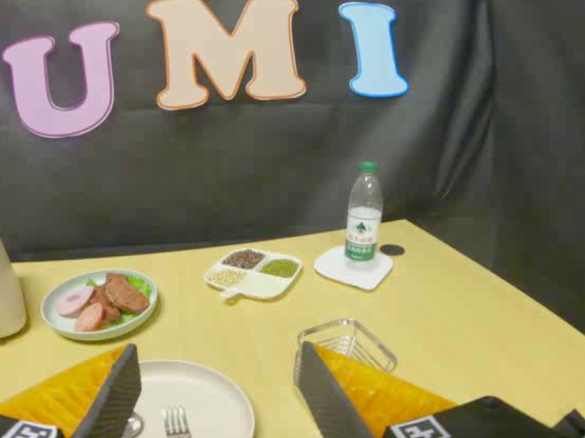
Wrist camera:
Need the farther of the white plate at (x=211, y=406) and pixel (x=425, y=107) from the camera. Pixel (x=425, y=107) lies farther out.
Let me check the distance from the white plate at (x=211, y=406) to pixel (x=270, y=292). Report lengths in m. About 0.275 m.
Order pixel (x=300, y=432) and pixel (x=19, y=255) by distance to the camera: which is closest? Pixel (x=300, y=432), by the look of it.
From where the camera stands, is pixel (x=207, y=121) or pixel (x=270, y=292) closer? Pretty sure it's pixel (x=270, y=292).
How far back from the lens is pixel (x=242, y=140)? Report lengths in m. 0.798 m, roughly.
